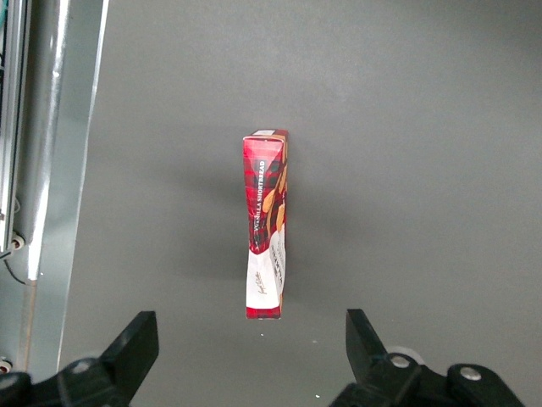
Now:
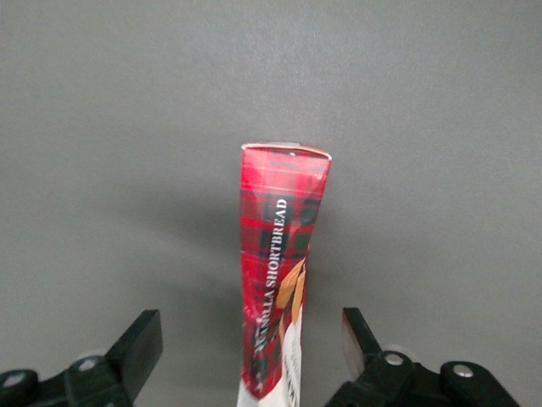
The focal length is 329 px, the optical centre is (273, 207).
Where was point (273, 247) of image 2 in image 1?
[259, 183]
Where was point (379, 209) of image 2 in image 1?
[326, 165]
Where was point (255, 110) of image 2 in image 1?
[250, 111]
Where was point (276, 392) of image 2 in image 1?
[266, 254]
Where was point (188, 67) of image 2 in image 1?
[210, 88]
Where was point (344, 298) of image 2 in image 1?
[309, 220]
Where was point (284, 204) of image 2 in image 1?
[263, 163]
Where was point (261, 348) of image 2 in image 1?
[256, 229]
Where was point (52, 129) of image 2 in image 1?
[133, 128]
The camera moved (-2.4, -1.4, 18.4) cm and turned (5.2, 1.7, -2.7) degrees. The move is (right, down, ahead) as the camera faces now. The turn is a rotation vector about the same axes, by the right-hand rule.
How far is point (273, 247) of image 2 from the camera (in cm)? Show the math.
In image 1: (259, 183)
Lens distortion: small
With the camera's turn undone = (259, 183) rotated by (-5.2, -1.7, 2.7) degrees = (250, 212)
Parallax in y = 212 - 247 = -35 px
Pixels from centre = 212 - 207 = 5 px
Depth = (focal length * move down - pixels from centre * move ahead) / parallax = (329 * (-1.4) - 5 * 18.4) / (-35) = (-460.6 - 92) / (-35) = -552.6 / (-35) = 15.8 cm
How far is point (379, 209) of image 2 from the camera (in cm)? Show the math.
In image 1: (326, 165)
Lens distortion: small
With the camera's turn undone = (326, 165) rotated by (-5.2, -1.7, 2.7) degrees = (317, 197)
Parallax in x = 317 - 379 = -62 px
Pixels from centre = 317 - 273 = 44 px
Depth = (focal length * move right - pixels from centre * move ahead) / parallax = (329 * (-2.4) - 44 * 18.4) / (-62) = (-789.6 - 809.6) / (-62) = -1599.2 / (-62) = 25.8 cm
